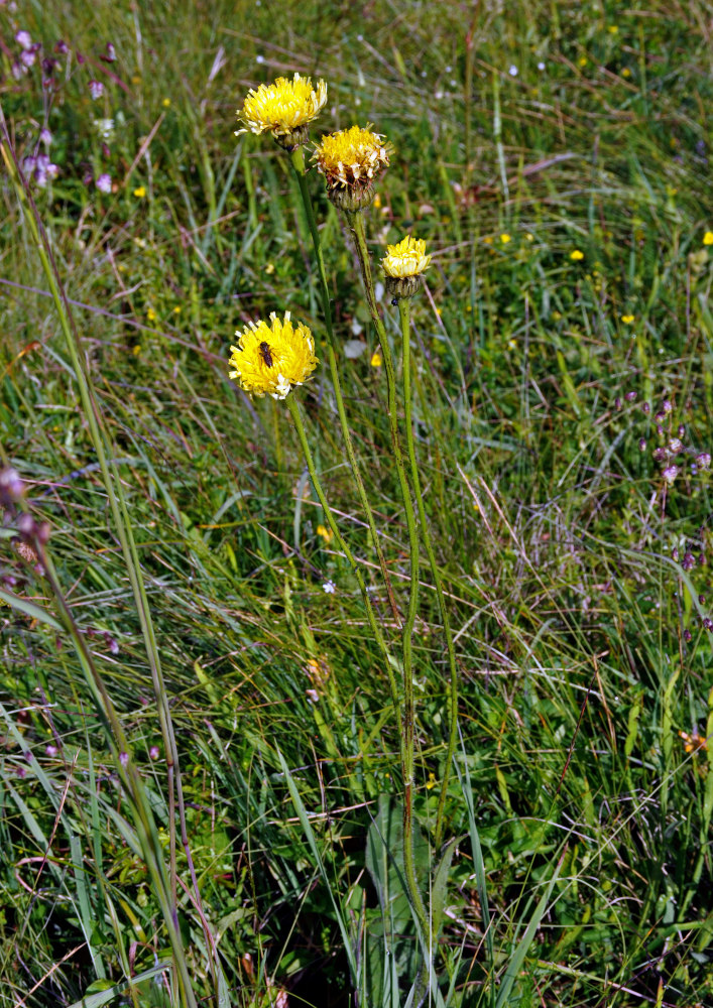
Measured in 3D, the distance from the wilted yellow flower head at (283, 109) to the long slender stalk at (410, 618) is 24.2 cm.
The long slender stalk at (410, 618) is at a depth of 60.8 cm.
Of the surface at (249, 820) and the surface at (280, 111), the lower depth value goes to the surface at (280, 111).
